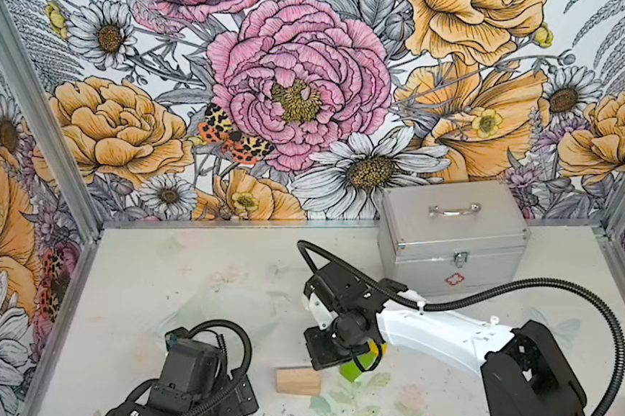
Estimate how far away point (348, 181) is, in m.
1.191
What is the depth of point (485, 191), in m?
1.081
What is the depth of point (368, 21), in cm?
93.1
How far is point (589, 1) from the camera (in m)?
0.910
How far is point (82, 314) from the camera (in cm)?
109.8
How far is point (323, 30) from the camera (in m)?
0.945
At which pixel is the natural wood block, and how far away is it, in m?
(286, 380), 0.949 m
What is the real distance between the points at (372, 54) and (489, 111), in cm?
25.7
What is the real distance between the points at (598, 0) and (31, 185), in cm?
105.6
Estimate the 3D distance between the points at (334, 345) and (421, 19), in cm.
56.9
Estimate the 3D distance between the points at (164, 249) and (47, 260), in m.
0.233
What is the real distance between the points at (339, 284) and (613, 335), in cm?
36.9
